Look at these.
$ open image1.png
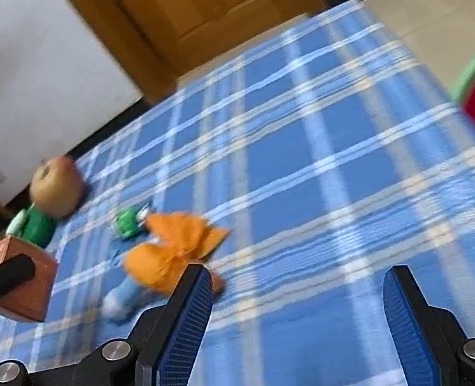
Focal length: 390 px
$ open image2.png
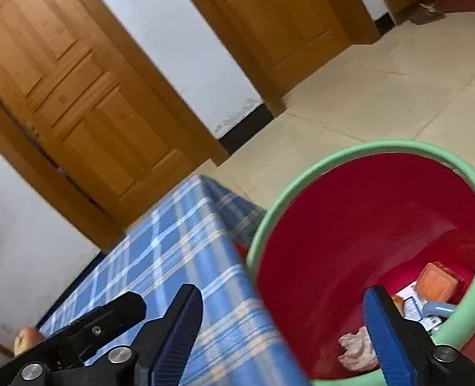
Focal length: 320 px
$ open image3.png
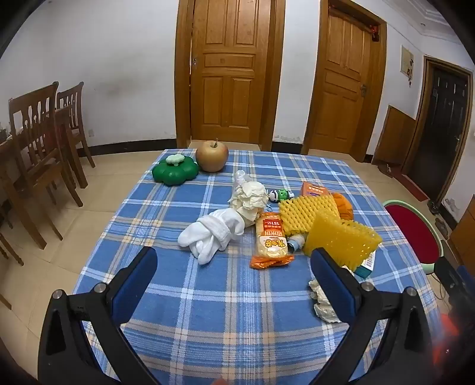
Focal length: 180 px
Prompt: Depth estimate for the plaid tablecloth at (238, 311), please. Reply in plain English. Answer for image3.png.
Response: Somewhere near 16.1 cm.

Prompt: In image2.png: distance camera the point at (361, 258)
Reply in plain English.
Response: 39.1 cm or so.

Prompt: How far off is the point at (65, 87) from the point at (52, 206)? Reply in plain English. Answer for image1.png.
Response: Roughly 166.2 cm.

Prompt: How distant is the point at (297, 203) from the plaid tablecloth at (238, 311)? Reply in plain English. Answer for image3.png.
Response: Looks like 16.4 cm.

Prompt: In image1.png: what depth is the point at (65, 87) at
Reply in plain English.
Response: Around 184.0 cm.

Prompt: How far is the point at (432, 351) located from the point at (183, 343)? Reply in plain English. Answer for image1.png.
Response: Around 5.8 cm, point to point.

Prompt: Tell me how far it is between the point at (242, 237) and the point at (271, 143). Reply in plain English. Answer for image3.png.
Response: Roughly 174.5 cm.

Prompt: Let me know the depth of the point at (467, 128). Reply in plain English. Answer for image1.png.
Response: Roughly 20.7 cm from the viewpoint.

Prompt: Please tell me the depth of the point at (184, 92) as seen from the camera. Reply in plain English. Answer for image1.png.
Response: 47.8 cm.

